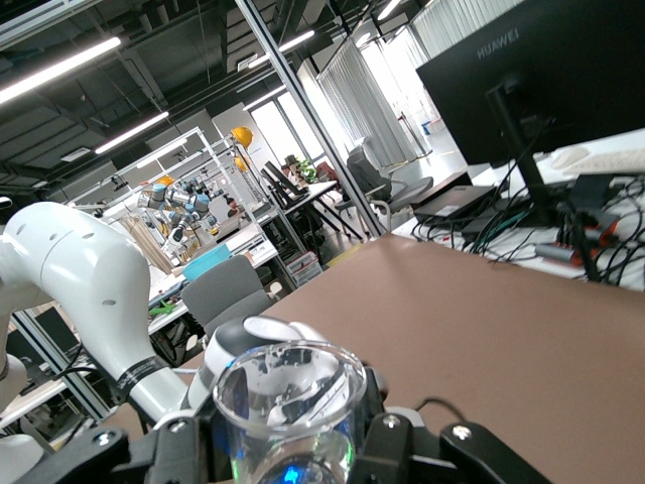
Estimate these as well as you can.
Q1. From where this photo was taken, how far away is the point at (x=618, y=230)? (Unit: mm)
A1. About 713 mm.

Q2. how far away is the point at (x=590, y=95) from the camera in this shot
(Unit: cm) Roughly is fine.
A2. About 75 cm from the camera.

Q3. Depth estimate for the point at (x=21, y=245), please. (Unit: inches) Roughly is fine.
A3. 19 in.

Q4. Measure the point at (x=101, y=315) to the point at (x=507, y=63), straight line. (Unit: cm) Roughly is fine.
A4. Straight line: 89 cm.

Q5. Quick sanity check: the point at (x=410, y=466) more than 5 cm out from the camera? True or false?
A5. true

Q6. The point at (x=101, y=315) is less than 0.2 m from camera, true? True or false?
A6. false

